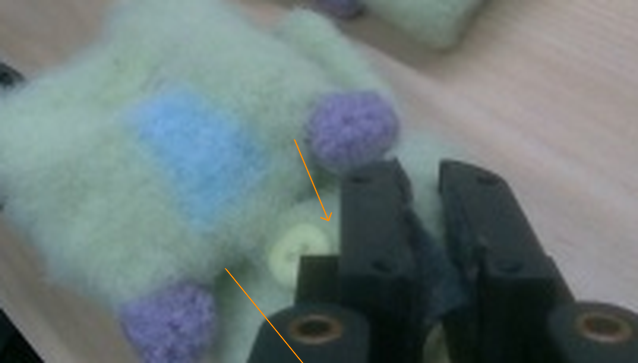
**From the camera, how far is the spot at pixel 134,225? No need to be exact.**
0.09 metres

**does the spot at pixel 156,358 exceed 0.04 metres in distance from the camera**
yes

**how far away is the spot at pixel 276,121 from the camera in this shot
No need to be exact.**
0.10 metres

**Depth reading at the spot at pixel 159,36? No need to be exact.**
0.12 metres

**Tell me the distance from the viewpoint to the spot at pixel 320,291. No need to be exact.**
0.08 metres

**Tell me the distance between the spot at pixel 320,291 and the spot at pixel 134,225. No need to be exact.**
0.03 metres

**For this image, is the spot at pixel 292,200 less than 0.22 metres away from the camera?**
yes

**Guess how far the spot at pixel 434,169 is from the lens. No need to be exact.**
0.10 metres

